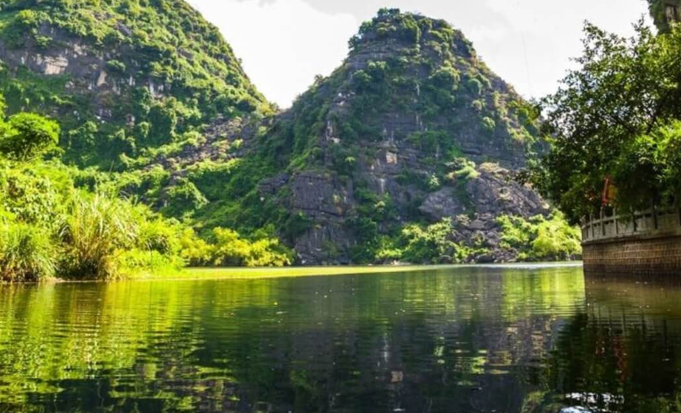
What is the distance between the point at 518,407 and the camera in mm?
4645

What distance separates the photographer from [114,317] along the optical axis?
1169 centimetres

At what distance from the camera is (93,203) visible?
97.0 ft

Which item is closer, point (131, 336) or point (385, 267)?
point (131, 336)

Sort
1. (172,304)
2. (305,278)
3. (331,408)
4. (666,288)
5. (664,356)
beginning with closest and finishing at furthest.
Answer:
(331,408)
(664,356)
(172,304)
(666,288)
(305,278)

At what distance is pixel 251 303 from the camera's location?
1524 centimetres

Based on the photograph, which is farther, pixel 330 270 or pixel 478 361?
pixel 330 270

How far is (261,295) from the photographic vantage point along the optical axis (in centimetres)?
1864

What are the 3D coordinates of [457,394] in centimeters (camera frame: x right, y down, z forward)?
(91, 143, 512)

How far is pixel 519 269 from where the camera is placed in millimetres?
47278

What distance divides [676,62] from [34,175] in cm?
2884

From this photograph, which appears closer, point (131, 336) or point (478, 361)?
point (478, 361)

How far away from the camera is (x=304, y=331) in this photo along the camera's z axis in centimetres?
974

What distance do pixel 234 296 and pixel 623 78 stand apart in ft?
59.6

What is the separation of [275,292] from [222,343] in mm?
11835

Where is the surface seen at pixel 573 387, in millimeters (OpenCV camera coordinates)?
(1832, 1411, 5193)

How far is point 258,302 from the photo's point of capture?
15680mm

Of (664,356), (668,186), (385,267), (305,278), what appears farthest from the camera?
(385,267)

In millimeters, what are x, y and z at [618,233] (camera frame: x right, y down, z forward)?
(11692, 1117, 27307)

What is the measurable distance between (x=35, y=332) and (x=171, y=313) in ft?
11.4

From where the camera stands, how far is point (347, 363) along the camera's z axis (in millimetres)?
6788

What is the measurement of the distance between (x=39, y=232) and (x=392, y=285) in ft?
45.2

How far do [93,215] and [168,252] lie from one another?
13.0m
